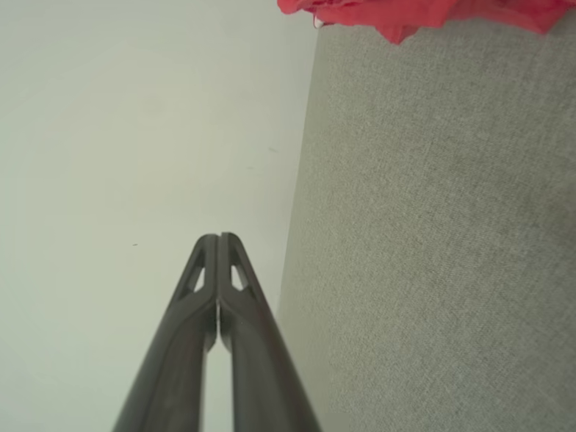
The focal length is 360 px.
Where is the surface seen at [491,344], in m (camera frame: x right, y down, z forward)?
(0.091, 0.058, 0.173)

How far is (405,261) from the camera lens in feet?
0.765

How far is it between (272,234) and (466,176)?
0.457m

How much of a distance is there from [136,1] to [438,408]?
1.798ft

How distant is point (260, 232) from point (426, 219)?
1.402ft

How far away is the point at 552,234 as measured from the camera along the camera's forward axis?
0.493ft

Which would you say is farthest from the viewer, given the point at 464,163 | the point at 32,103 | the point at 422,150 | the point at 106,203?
the point at 106,203

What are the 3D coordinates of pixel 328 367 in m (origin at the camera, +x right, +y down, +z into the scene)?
(0.037, 0.141, 0.335)

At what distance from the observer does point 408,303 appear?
0.745 ft

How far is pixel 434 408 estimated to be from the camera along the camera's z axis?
202 mm

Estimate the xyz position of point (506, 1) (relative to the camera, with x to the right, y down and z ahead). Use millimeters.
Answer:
(71, -70, 130)

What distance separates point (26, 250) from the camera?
0.526 meters

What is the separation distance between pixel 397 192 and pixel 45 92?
490mm

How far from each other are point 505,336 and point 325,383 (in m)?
0.211

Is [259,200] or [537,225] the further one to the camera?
[259,200]

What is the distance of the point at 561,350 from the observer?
0.476ft

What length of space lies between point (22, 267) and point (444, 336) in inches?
24.35

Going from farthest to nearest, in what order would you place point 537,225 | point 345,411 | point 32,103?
point 32,103 > point 345,411 > point 537,225

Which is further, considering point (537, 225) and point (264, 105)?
point (264, 105)

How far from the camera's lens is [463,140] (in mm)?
193

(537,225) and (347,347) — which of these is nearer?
(537,225)

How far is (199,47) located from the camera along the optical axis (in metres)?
0.503

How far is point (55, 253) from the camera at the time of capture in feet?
1.772
